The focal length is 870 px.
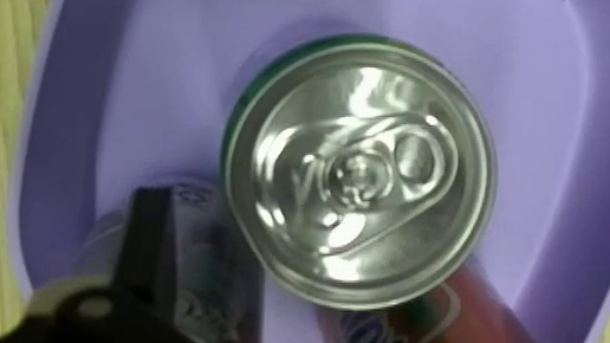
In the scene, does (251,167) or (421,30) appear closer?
(251,167)

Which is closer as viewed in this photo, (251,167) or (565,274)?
(251,167)

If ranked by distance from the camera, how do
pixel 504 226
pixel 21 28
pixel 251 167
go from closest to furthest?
1. pixel 251 167
2. pixel 21 28
3. pixel 504 226

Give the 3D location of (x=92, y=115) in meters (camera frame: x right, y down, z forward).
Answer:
(-0.069, -0.018, 0.275)

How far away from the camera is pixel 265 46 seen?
27.8cm

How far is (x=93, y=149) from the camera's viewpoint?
27.9cm

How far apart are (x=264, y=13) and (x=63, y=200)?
0.088m

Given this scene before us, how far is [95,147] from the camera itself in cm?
27.9

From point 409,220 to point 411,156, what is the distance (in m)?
0.014

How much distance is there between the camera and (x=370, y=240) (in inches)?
7.48

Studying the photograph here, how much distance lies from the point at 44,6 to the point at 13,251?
0.256ft

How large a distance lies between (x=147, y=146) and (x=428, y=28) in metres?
0.099

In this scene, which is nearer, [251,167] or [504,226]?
[251,167]

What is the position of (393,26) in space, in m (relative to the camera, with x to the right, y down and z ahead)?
(0.028, -0.047, 0.280)

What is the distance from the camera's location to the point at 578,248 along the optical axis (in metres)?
0.291

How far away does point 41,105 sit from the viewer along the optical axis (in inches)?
10.09

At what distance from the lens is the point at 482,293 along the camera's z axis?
23.6 centimetres

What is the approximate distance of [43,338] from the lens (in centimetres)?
11.4

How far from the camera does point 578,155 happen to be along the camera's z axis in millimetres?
292

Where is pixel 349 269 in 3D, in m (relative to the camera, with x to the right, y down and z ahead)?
(0.009, 0.021, 0.191)

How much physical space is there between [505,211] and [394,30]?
72mm

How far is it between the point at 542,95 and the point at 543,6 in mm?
29

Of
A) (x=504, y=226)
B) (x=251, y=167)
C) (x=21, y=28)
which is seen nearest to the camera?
(x=251, y=167)
